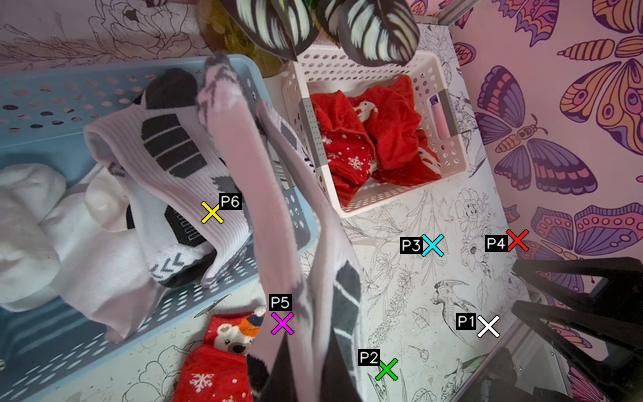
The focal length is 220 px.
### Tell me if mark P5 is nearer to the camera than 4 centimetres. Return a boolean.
false

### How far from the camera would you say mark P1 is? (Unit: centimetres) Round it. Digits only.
49

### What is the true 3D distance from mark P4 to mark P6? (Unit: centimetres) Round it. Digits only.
76

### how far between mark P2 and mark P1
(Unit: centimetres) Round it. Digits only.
30

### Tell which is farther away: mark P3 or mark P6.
mark P3

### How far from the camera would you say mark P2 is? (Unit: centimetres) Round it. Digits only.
37

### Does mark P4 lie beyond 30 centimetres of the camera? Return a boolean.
true

